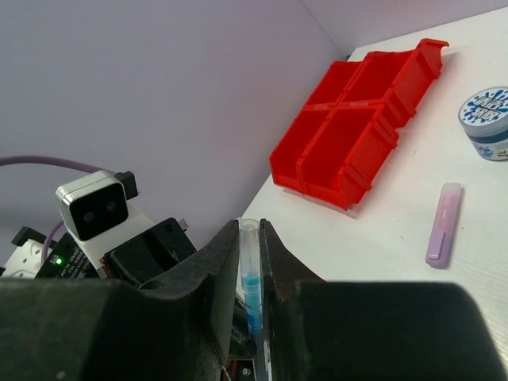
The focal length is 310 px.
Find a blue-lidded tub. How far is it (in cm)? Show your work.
Pixel: (484, 113)
Opposite edges: (483, 90), (483, 157)
Size in the image = 157 - 90 = 67 px
Physical size ≈ 8.4 cm
Distance = focal length × physical size / size in the image = 310 × 8.4 / 67 = 38.9 cm
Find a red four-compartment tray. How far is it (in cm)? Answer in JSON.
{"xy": [341, 138], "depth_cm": 60.8}
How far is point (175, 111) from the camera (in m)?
0.721
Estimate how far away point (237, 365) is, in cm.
51.6
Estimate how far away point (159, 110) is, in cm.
70.5
